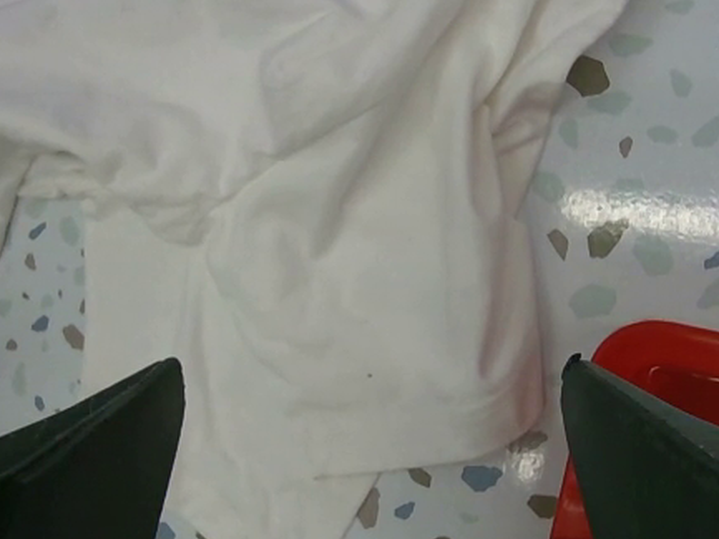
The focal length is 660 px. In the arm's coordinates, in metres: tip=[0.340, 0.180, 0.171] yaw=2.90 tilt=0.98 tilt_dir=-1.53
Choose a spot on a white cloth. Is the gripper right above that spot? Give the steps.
White cloth: at (317, 110)
Spot straight below the gripper: (508, 355)
Offset right in the image ≈ -0.074 m
Offset up in the image ≈ 0.107 m
Image right, in the arm's axes = (cos(yaw), sin(yaw)) = (cos(2.90), sin(2.90)) = (-0.971, 0.239)
Image up, in the arm's axes = (-sin(yaw), cos(yaw)) = (-0.239, -0.971)
Move = offset right * image right + offset up * image up = -0.074 * (-0.971, 0.239) + 0.107 * (-0.239, -0.971) = (0.046, -0.122) m
Goal = tip + move = (0.340, 0.180) + (0.046, -0.122) = (0.386, 0.058) m
Distance to move = sqrt(0.046^2 + (-0.122)^2) = 0.130 m
Lined up (within 0.02 m)? 0.130 >= 0.02, so no
